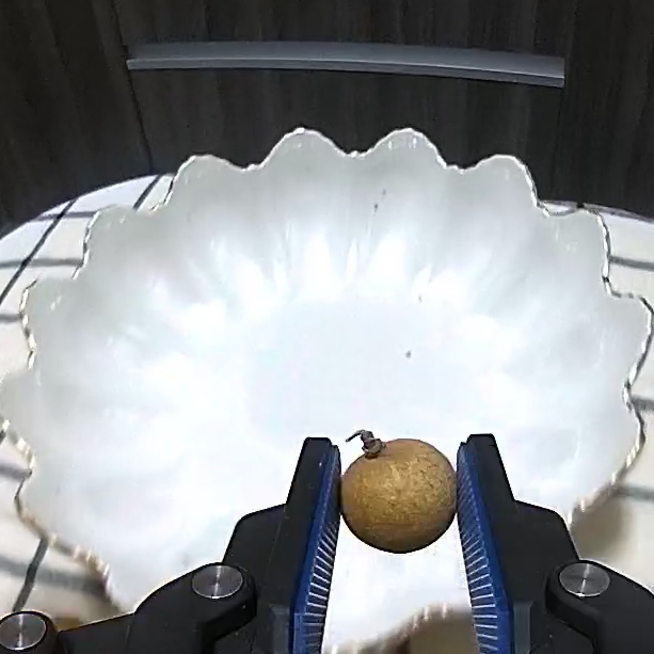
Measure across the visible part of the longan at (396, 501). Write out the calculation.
Real size ≈ 2.1 cm
Edge pixels: (388, 553), (407, 438)
Apparent size = √((407 - 388)² + (553 - 438)²) = 117 px
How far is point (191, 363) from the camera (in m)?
0.338
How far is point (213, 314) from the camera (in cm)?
35.8
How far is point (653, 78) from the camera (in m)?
0.715
